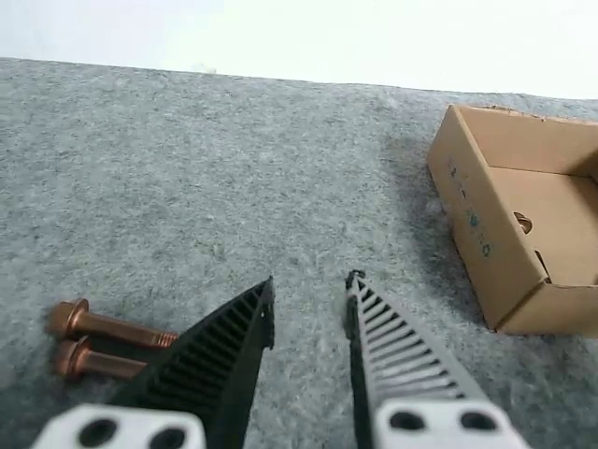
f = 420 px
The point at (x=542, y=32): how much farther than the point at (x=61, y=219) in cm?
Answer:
I'd say 15.9 cm.
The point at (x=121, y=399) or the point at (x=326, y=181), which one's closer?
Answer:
Pretty sure it's the point at (x=121, y=399).
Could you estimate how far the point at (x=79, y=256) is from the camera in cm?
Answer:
Roughly 22.7 cm.
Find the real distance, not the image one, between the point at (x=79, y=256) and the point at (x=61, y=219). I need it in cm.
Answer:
About 3.3 cm, straight-line.
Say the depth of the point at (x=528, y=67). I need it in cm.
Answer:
About 43.0 cm from the camera.
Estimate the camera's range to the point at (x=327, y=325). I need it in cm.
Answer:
It's roughly 22.1 cm from the lens.
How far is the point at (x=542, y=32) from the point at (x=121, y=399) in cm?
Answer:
About 47.1 cm apart.
